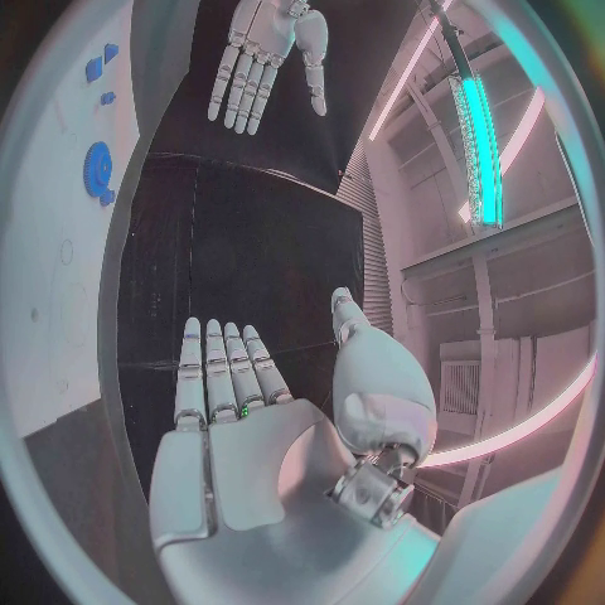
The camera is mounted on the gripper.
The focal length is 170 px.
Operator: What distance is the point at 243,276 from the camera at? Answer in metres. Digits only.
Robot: 0.757
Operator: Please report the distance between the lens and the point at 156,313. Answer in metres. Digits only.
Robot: 0.580
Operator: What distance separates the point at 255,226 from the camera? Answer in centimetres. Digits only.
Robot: 78.9
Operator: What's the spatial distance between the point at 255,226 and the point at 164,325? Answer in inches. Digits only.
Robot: 22.0
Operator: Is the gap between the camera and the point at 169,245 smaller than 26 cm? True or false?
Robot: false
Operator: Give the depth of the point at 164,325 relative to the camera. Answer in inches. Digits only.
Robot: 23.5
